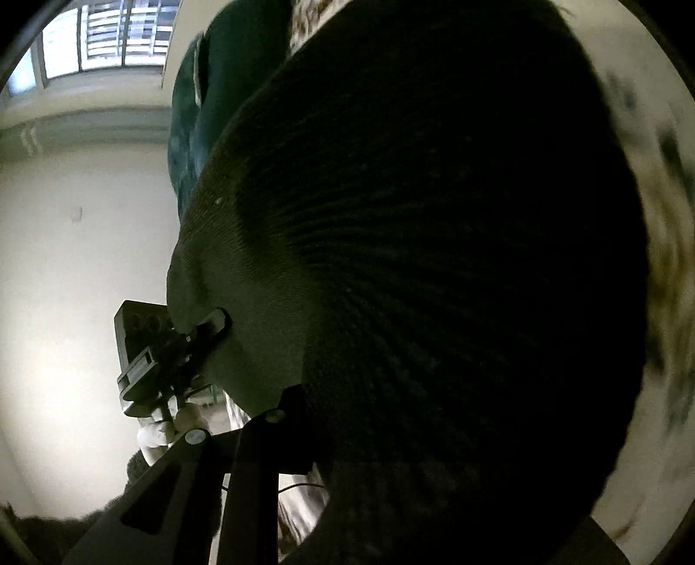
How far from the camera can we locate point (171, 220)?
1588mm

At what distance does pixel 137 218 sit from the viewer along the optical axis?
1.42 metres

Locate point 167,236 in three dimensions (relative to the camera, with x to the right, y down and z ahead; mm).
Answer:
(-1309, -426, 1559)

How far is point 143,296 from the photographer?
55.37 inches

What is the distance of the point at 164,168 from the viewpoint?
1563 millimetres

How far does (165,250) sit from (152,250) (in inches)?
3.90

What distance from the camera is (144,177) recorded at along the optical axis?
1.46 meters

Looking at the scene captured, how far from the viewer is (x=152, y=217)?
1499 millimetres

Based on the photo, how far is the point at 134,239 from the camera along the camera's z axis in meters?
1.40

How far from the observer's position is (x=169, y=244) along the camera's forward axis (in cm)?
156.5

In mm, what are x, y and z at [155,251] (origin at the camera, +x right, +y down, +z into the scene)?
(-1364, -308, 1494)

